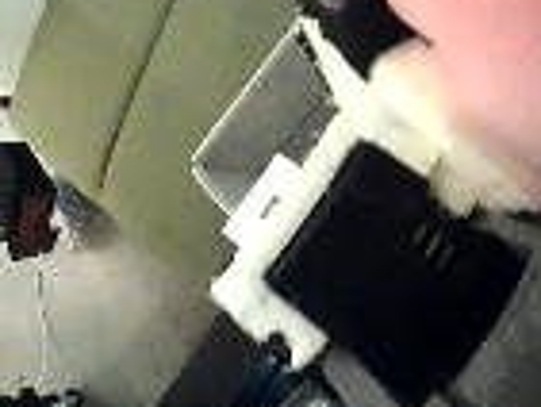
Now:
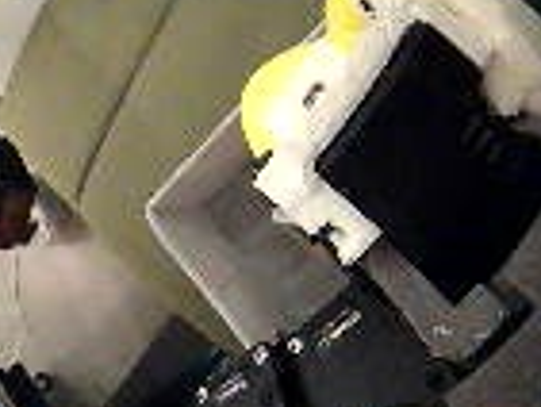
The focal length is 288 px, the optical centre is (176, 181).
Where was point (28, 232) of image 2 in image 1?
[51, 239]
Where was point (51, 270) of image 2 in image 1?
[78, 280]
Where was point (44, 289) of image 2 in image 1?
[71, 300]
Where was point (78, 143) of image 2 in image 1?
[96, 126]
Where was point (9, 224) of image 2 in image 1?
[30, 232]
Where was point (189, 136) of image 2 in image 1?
[228, 94]
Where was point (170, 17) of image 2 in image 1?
out of view
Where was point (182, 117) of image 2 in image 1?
[216, 74]
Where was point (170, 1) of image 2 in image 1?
out of view
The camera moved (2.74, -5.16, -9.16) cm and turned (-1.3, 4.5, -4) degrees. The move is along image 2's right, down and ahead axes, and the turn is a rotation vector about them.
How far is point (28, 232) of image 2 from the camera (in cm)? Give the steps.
Match in image 1: (51, 239)
Lens distortion: too large to triangulate
Depth by eye ~ 119.6 cm
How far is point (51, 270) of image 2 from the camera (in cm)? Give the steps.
Match in image 1: (78, 280)
Lens distortion: too large to triangulate
Depth by eye ~ 136.3 cm
